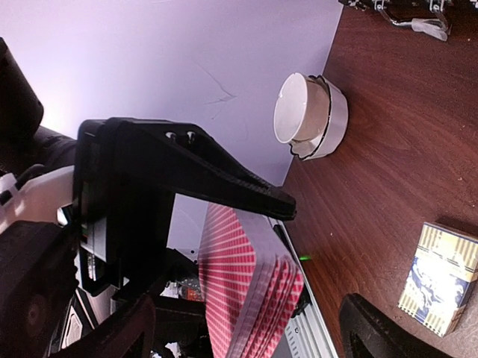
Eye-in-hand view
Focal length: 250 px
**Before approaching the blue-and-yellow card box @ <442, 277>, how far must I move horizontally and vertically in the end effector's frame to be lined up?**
Shift 17.0 centimeters right and 5.6 centimeters down.

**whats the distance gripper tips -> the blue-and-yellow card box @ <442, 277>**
18.6 centimeters away.

